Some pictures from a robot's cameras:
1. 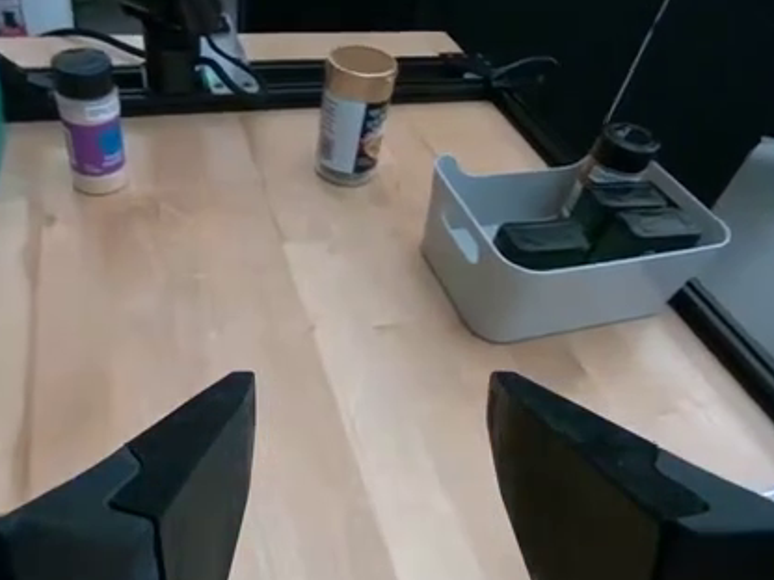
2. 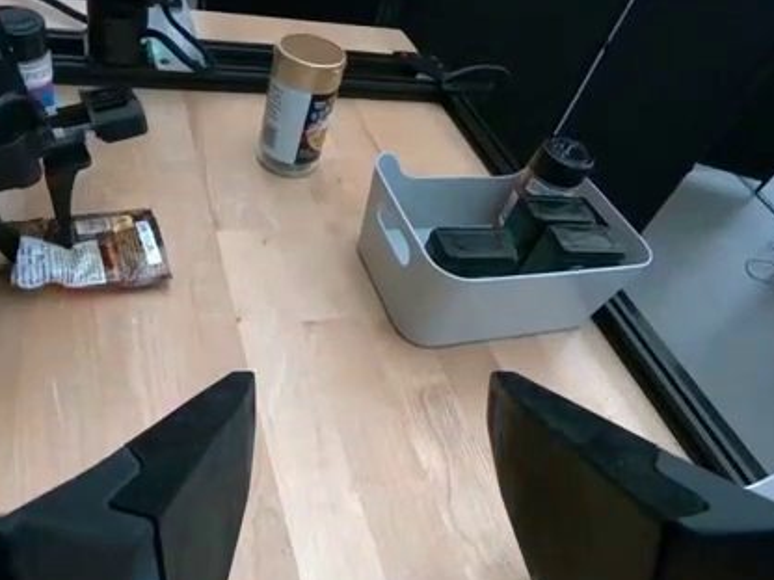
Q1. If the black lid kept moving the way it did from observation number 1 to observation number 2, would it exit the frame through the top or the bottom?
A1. the bottom

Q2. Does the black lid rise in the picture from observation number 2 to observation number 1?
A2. yes

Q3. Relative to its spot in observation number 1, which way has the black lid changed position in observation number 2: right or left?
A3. right

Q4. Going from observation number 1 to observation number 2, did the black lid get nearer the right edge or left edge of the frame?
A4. right edge

